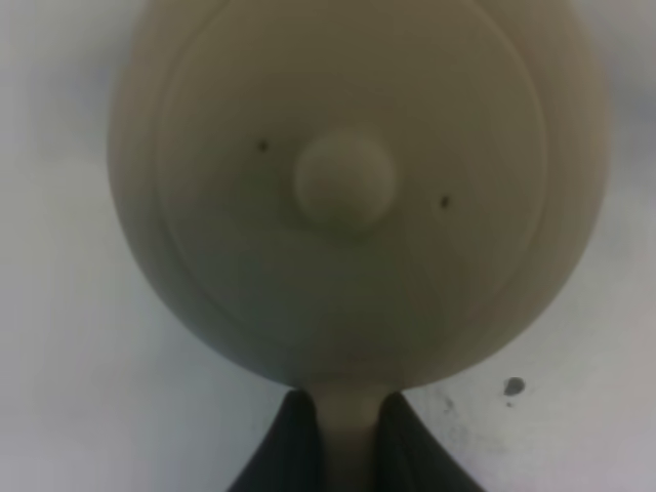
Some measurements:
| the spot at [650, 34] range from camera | 16.5 centimeters |
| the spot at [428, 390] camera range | 19.0 centimeters |
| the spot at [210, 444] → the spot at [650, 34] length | 17.6 centimeters |
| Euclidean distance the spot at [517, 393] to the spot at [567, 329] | 2.4 centimeters |
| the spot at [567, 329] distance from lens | 18.2 centimeters |
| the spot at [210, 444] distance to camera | 20.4 centimeters |
